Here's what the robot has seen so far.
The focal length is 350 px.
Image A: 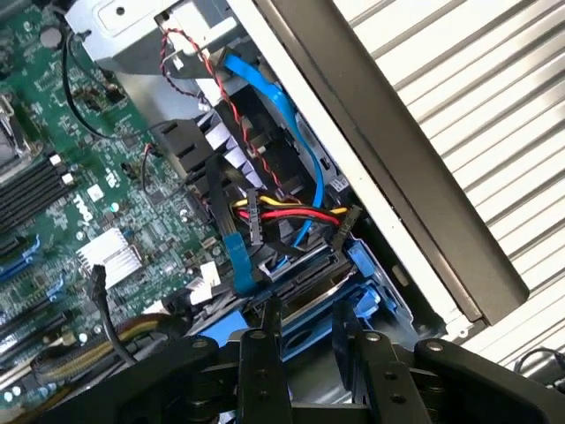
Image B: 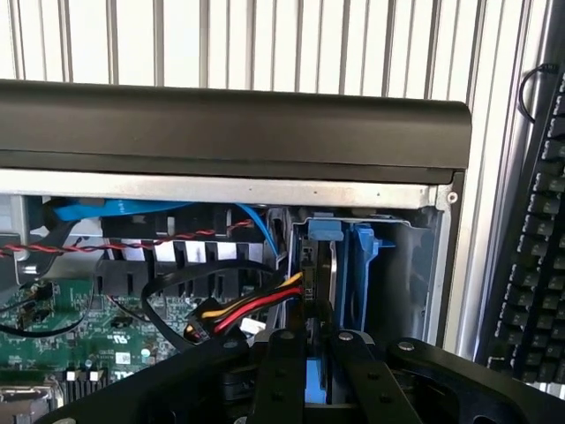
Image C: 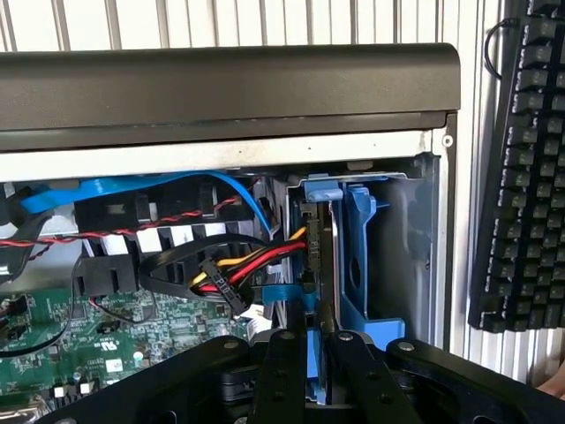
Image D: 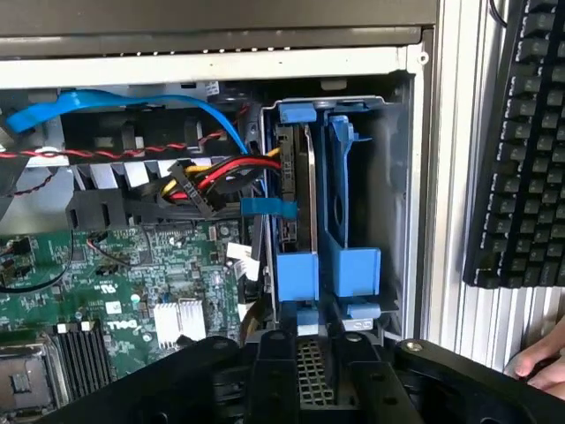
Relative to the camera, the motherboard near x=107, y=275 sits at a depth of 0.311 meters.
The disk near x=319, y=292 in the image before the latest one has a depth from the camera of 0.176 meters.
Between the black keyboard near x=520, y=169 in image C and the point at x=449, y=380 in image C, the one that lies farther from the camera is the black keyboard near x=520, y=169 in image C.
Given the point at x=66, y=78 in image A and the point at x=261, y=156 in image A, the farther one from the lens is the point at x=66, y=78 in image A.
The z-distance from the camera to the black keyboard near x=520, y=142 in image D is 0.310 meters.
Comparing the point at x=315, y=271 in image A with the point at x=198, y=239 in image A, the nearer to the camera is the point at x=315, y=271 in image A.
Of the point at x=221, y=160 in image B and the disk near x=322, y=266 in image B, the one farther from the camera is the disk near x=322, y=266 in image B.
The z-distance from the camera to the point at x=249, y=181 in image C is 0.202 meters.
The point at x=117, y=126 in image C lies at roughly 0.134 meters from the camera.
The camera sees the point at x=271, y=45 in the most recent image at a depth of 0.143 meters.
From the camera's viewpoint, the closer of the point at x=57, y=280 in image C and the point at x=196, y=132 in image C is the point at x=196, y=132 in image C.
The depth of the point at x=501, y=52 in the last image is 0.322 meters.
